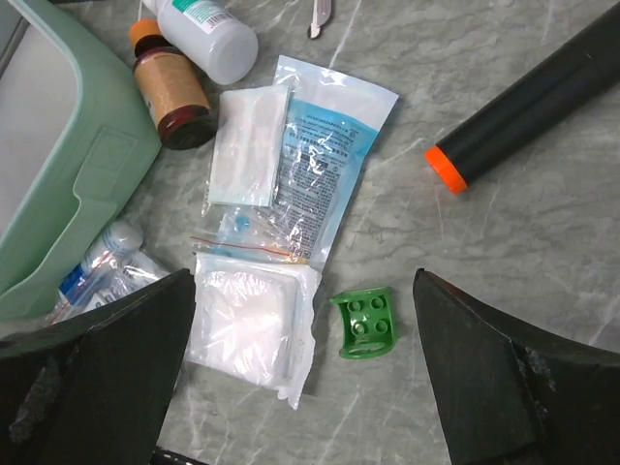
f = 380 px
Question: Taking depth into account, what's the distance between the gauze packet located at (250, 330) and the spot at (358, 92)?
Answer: 187 mm

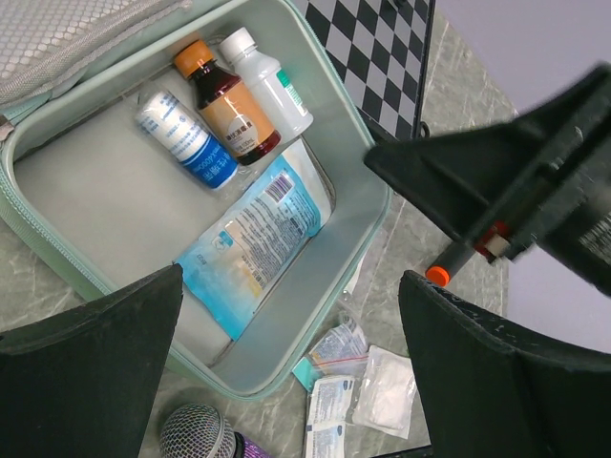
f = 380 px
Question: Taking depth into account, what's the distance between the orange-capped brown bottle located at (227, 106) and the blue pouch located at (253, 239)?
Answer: 115 mm

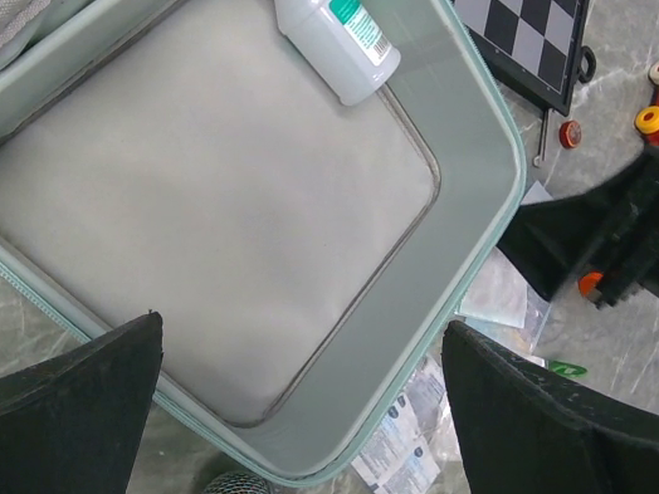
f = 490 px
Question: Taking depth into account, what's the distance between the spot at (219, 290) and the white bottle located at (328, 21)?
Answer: 166 mm

